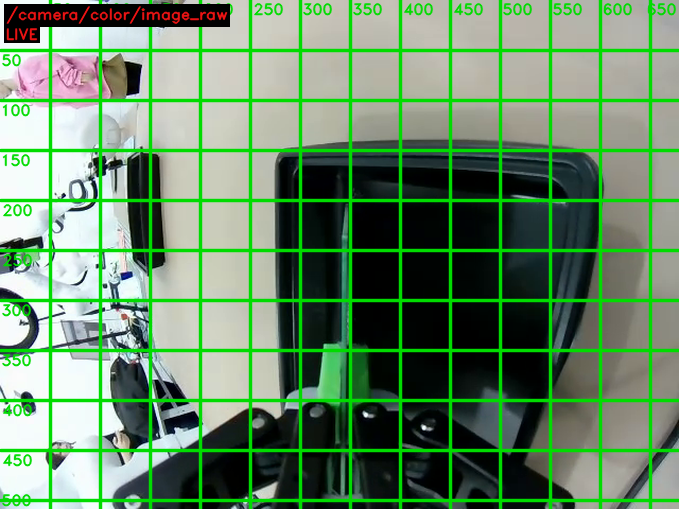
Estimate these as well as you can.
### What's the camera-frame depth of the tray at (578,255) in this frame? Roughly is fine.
0.08 m.

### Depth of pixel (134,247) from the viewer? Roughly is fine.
0.59 m.

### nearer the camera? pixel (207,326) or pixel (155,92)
Pixel (207,326).

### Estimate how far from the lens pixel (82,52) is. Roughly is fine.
2.24 m.

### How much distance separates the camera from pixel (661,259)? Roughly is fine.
0.08 m.

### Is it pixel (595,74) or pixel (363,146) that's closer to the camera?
Pixel (595,74).

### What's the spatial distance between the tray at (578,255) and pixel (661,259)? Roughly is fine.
0.04 m.

